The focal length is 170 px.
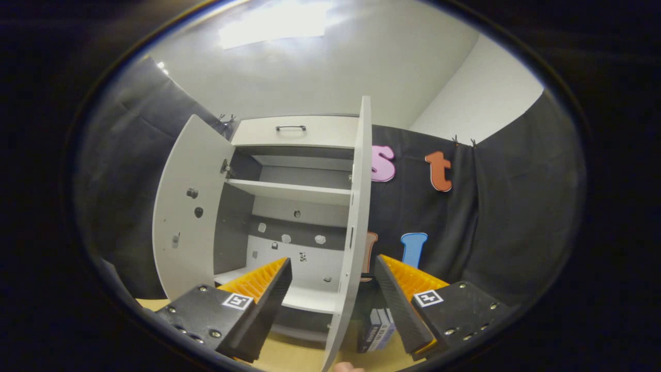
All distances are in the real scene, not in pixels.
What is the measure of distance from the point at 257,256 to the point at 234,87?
2.040 meters

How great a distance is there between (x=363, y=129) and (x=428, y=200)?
717mm

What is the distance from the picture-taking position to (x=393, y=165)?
825mm

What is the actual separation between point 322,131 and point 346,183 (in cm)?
31.0

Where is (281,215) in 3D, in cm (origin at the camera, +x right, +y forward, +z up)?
(-24.4, 77.1, -14.3)

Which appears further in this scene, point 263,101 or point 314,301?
point 263,101

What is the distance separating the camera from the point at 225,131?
100.4 cm

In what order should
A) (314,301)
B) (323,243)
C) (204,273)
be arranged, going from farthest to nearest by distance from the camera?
(323,243)
(314,301)
(204,273)

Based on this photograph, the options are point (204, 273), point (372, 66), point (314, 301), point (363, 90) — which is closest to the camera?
point (204, 273)

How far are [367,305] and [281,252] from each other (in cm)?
54.3

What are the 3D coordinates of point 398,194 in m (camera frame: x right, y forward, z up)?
(0.339, 0.790, -0.028)

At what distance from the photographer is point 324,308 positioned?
1.554 ft

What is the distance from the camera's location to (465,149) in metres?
0.838

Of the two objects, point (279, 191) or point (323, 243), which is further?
point (323, 243)

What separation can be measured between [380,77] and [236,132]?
1.557m

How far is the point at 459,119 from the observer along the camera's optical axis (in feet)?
3.352

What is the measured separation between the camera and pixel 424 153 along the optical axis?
84.4cm

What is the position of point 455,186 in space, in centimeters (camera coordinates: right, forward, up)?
(72.5, 77.6, 2.3)

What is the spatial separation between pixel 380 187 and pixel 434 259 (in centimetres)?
54.8

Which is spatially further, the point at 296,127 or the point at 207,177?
the point at 296,127

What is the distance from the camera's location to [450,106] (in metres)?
1.153

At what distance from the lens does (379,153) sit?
0.839 metres

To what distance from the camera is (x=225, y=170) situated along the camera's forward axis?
20.84 inches
